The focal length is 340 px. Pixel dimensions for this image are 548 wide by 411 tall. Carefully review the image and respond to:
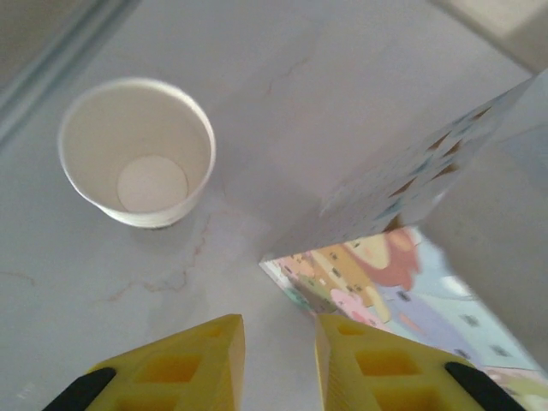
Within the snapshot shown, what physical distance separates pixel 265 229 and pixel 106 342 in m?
0.186

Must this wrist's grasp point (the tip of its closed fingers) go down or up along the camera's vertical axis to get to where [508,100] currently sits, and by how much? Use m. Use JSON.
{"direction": "up", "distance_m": 0.080}

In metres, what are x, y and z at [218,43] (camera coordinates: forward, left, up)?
(0.406, 0.067, 0.196)

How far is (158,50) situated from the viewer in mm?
383

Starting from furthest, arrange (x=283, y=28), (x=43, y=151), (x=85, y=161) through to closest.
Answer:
1. (x=283, y=28)
2. (x=43, y=151)
3. (x=85, y=161)

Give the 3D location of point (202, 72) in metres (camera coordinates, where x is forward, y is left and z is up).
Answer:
(0.392, 0.084, 0.155)

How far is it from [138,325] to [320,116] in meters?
0.311

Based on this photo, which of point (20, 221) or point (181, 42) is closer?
point (20, 221)

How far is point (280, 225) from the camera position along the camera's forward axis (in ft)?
1.238

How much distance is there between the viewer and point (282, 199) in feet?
1.261

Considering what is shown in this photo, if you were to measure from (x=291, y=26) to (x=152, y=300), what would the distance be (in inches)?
14.72

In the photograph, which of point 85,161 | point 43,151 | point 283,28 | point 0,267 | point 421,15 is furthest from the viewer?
point 421,15

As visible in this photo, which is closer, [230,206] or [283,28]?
[230,206]

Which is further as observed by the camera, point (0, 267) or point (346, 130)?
point (346, 130)

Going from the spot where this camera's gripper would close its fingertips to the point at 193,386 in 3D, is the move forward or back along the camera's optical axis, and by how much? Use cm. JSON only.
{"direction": "back", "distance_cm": 3.6}

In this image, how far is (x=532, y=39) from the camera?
547 millimetres

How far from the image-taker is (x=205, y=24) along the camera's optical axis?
0.406 meters

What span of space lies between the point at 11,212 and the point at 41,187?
34 millimetres

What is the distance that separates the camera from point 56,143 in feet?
1.092

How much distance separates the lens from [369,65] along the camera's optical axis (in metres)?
0.460

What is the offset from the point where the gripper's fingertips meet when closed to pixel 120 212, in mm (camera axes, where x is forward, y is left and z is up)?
(96, 88, 30)

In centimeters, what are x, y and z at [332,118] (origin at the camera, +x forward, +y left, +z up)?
(42.5, -7.3, 10.9)

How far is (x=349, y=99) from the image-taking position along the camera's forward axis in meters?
0.439

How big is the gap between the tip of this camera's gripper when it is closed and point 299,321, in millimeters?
282

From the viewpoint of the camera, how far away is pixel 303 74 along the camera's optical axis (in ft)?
1.405

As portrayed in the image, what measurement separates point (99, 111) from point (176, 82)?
0.192m

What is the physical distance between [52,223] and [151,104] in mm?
182
